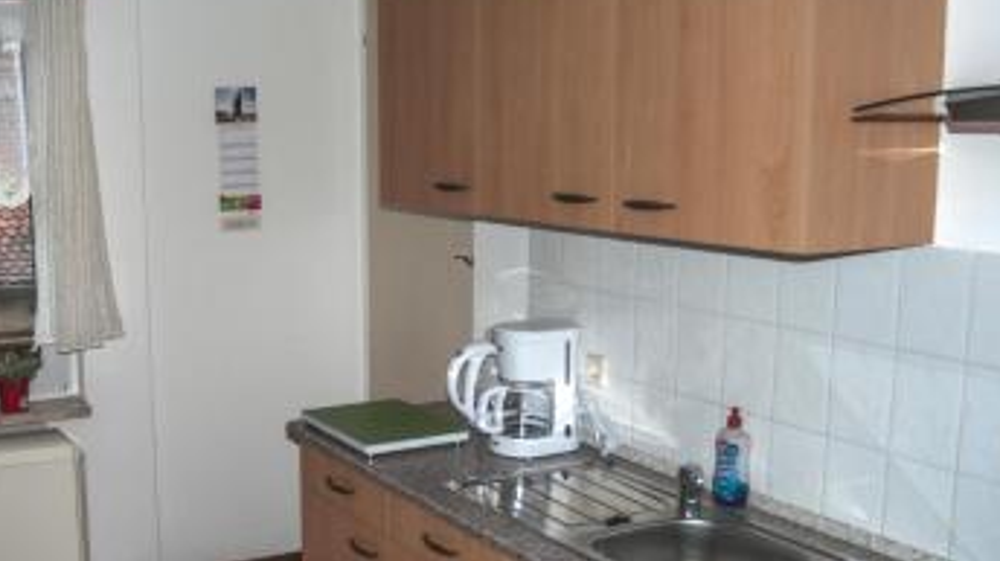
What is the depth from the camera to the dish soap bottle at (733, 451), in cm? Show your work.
Opposite edges: (731, 406), (731, 508)
Physical size across the line of sight ≈ 22.4 cm
Size in the image = 508 - 406 = 102 px
Focal length ≈ 1220 px
Depth = focal length · physical size / size in the image = 1220 · 22.4 / 102 = 267.9 cm
